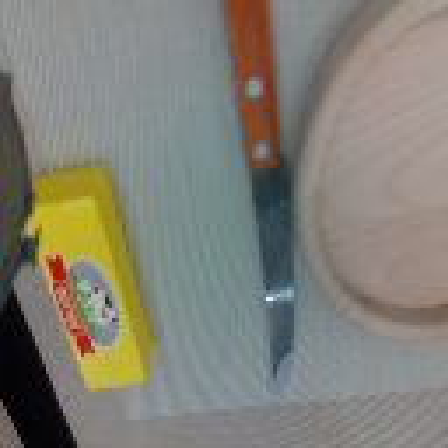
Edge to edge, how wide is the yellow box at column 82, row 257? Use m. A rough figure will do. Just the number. 0.04
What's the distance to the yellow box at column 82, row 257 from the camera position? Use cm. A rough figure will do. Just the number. 21
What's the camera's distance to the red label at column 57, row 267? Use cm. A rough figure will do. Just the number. 21
